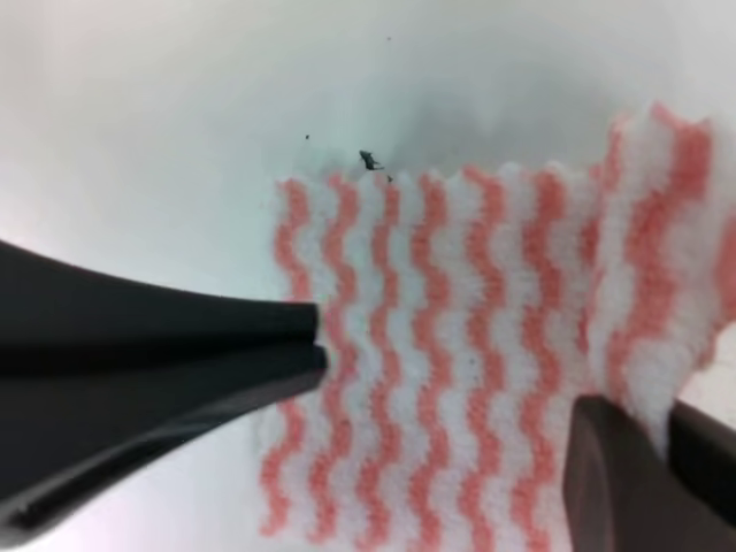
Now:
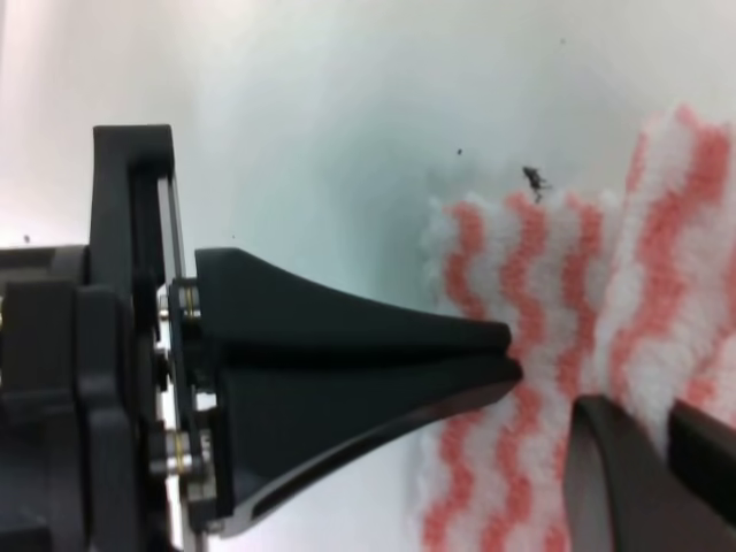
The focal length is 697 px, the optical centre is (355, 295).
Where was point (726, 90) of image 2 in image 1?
[523, 82]
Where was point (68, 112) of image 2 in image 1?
out of view
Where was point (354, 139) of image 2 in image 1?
[213, 125]
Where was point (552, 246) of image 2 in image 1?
[369, 220]
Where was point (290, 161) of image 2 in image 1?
[156, 145]
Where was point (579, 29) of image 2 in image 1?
[402, 27]
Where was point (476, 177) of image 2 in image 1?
[321, 160]
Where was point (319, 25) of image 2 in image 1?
[177, 19]
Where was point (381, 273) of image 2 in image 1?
[242, 247]
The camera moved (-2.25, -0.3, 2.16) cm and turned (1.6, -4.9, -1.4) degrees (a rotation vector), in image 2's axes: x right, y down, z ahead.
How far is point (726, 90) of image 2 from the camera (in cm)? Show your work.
Same point in image 1: (523, 82)
Lens distortion: small
Corrected for the turn = (523, 82) rotated by (-1.6, 4.9, 1.4) degrees = (591, 103)
Shift in x = 591 - 726 = -135 px
Pixels from centre = 591 - 355 = 236 px
Depth = (focal length * move right - pixels from centre * move ahead) / shift = (697 * (-2.25) - 236 * 2.16) / (-135) = (-1568.25 - 509.76) / (-135) = -2078.01 / (-135) = 15.4 cm
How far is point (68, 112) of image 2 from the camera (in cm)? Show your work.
Same point in image 1: out of view, so can't triangulate
Depth by eye ≈ 22.3 cm
